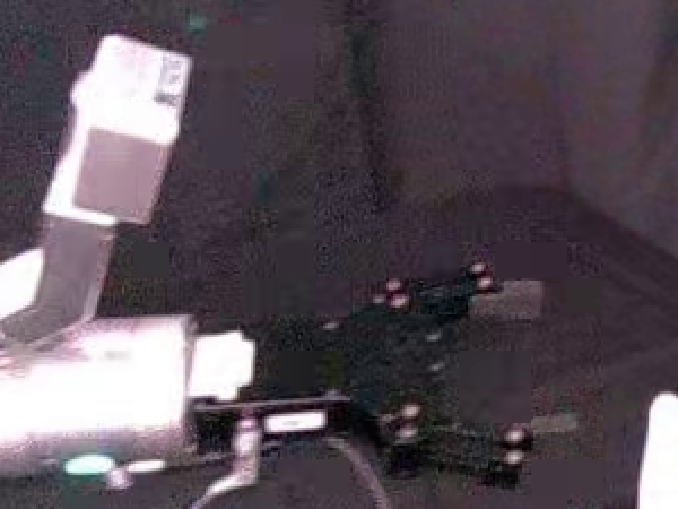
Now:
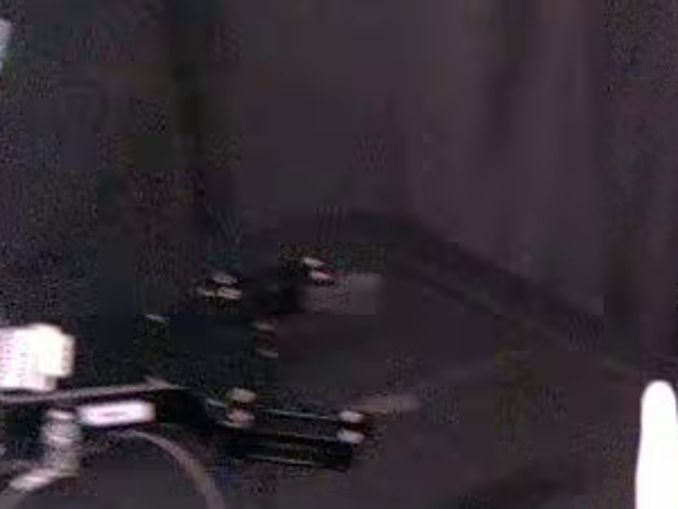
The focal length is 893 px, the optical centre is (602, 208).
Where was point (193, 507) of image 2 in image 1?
[365, 499]
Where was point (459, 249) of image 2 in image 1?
[620, 231]
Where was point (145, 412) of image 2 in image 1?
[322, 421]
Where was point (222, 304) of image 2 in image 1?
[392, 310]
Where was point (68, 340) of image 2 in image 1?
[252, 347]
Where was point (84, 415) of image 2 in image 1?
[266, 423]
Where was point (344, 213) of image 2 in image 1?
[507, 189]
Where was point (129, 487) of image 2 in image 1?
[309, 473]
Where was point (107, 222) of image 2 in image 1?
[288, 199]
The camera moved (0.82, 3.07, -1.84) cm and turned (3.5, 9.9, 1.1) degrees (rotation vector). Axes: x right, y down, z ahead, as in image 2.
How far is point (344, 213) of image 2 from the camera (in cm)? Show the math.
In image 1: (507, 189)
Lens distortion: small
Without the rotation = (507, 189) rotated by (-3.5, -9.9, -1.1) degrees = (346, 247)
Parallax in y = 247 - 213 = 34 px
Pixels from centre = 247 - 208 = 39 px
Depth = (focal length * move down - pixels from centre * move ahead) / parallax = (893 * 3.07 - 39 * (-1.84)) / 34 = (2741.51 - (-71.76)) / 34 = 2813.27 / 34 = 82.7 cm
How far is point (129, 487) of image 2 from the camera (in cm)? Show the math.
In image 1: (309, 473)
Lens distortion: small
Without the rotation = (309, 473) rotated by (-3.5, -9.9, -1.1) degrees = (123, 565)
Parallax in y = 565 - 487 = 78 px
Pixels from centre = 565 - 208 = 357 px
Depth = (focal length * move down - pixels from centre * move ahead) / parallax = (893 * 3.07 - 357 * (-1.84)) / 78 = (2741.51 - (-656.88)) / 78 = 3398.39 / 78 = 43.6 cm
